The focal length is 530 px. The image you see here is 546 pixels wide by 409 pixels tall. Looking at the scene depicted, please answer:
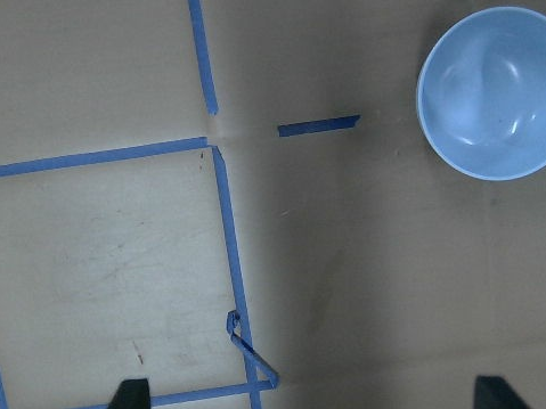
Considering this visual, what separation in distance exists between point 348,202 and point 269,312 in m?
0.128

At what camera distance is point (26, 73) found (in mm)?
453

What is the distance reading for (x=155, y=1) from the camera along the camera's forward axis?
44.5 centimetres

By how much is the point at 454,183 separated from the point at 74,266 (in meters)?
0.356

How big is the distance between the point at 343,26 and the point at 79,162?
0.262 metres

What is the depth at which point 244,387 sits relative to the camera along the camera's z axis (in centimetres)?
51.3

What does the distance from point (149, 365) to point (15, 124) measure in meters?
0.252

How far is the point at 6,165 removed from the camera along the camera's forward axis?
0.467 m

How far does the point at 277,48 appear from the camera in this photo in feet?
1.494

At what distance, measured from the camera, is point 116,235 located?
0.482m

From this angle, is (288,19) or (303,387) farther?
(303,387)

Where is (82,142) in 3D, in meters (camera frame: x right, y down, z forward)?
(-0.168, -0.054, 0.466)

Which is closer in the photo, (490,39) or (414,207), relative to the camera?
(490,39)

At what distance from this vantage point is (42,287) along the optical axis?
489 millimetres

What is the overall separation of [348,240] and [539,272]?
7.34 inches

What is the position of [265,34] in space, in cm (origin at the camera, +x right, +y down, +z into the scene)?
(-0.7, -14.7, 45.3)

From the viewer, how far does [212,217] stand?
481mm

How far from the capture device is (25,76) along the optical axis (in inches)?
17.87

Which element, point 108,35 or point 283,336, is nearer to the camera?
point 108,35

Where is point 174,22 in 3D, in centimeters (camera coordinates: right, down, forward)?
(-8.4, -15.7, 44.9)

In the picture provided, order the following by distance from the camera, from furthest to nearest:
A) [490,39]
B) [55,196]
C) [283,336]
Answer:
[283,336] → [55,196] → [490,39]

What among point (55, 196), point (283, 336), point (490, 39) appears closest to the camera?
point (490, 39)

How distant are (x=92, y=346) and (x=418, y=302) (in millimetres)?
311
